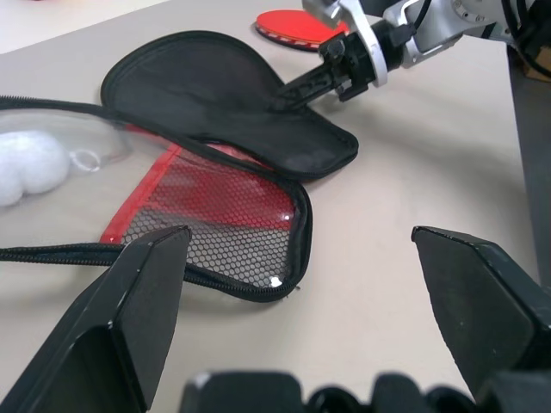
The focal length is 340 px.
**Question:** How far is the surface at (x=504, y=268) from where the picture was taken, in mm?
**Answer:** The depth is 69mm.

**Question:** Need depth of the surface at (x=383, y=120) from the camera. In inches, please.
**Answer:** The surface at (x=383, y=120) sits about 14.5in away.

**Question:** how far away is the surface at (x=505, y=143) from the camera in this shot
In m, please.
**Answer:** Maybe 0.360m.

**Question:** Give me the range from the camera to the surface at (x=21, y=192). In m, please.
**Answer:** Depth: 0.225m.

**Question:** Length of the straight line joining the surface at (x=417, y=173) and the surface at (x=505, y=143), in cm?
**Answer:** Best guess: 13.7cm.

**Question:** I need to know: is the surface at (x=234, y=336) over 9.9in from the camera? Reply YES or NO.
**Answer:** NO

